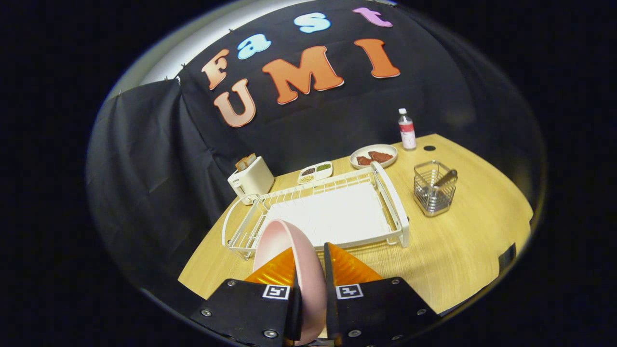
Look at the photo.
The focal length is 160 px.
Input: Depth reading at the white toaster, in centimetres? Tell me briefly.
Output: The white toaster is at a depth of 59.8 centimetres.
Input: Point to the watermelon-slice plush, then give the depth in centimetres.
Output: This photo doesn't show any watermelon-slice plush.
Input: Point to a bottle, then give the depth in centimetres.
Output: (406, 129), 49.9 centimetres
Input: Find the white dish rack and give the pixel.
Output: (400, 222)
